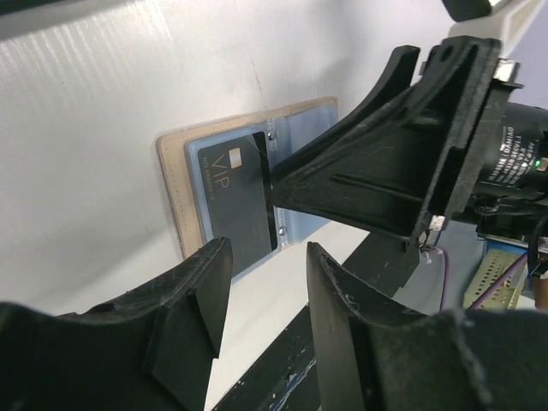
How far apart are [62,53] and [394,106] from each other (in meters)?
0.155

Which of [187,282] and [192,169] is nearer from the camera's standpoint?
[187,282]

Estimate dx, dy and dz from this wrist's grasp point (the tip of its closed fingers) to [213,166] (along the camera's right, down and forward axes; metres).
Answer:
(-0.032, -0.040, 0.044)

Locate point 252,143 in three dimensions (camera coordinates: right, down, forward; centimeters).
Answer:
(-1.6, -4.1, 21.1)

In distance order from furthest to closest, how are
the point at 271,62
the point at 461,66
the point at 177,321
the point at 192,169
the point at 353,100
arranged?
1. the point at 353,100
2. the point at 271,62
3. the point at 192,169
4. the point at 461,66
5. the point at 177,321

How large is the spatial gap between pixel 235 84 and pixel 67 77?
0.295ft

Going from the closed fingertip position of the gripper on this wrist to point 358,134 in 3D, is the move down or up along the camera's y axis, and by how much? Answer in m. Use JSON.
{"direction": "up", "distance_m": 0.055}

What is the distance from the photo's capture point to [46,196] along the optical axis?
0.466 ft

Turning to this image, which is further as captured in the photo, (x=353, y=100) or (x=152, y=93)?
(x=353, y=100)

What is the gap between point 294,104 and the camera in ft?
0.784

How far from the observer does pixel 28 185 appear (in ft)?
0.449

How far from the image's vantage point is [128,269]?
17.4 centimetres

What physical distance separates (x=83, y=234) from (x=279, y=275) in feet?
0.490

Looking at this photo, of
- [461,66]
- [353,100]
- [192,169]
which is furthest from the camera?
[353,100]

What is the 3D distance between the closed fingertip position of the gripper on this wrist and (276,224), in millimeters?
92

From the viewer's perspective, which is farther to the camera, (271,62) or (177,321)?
(271,62)

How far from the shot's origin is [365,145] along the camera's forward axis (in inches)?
6.95

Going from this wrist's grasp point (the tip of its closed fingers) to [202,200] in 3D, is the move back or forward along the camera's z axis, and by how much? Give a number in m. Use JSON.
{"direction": "forward", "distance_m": 0.042}

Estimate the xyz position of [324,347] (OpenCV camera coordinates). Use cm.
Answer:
(1.2, 3.4, 8.2)

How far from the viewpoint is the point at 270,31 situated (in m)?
0.212

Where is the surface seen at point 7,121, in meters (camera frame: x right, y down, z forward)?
(-0.104, -0.034, 0.128)

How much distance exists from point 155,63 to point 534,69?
650 millimetres

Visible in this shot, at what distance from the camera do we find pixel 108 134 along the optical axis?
155 mm

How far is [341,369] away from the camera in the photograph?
0.196 feet

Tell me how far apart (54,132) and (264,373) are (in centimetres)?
23.3

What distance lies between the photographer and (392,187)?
183 millimetres

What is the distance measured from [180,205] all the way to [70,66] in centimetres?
8.1
